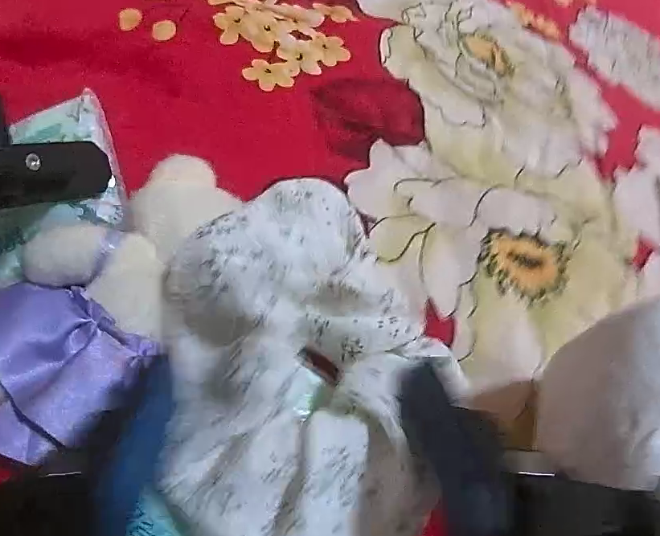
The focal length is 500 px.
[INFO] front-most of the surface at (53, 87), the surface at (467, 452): The surface at (467, 452).
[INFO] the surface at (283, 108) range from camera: 20.7 cm.
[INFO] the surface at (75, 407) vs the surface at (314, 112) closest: The surface at (75, 407).
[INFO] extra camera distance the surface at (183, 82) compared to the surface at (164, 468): 10.6 cm.
